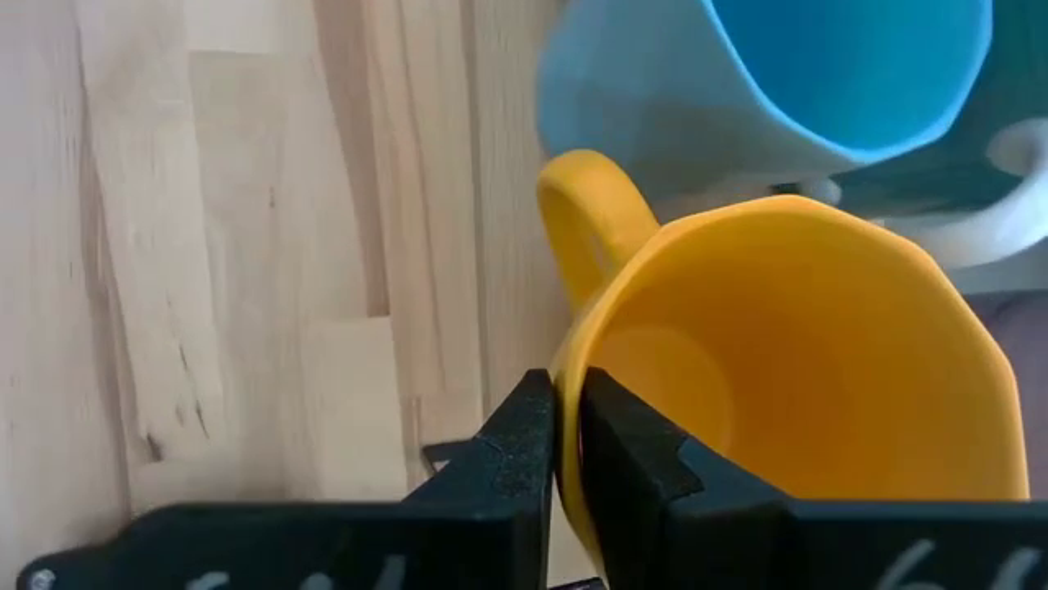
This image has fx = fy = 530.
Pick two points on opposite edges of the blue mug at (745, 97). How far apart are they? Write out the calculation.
Physical size: about 12.1 cm
Edges: (539, 97), (965, 97)
Size in pixels = 965 - 539 = 426 px
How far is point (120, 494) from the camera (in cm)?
26.8
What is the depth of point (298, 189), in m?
0.298
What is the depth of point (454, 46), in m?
0.330
